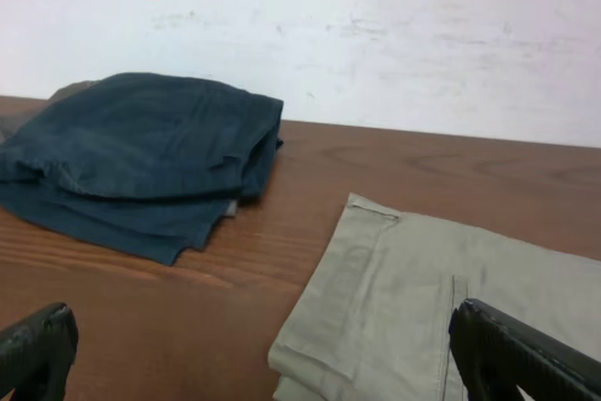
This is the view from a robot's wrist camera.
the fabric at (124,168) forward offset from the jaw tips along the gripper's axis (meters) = 0.279
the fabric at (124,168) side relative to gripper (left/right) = left
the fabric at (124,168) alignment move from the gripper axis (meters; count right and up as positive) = [-0.135, -0.085]
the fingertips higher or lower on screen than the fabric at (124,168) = lower
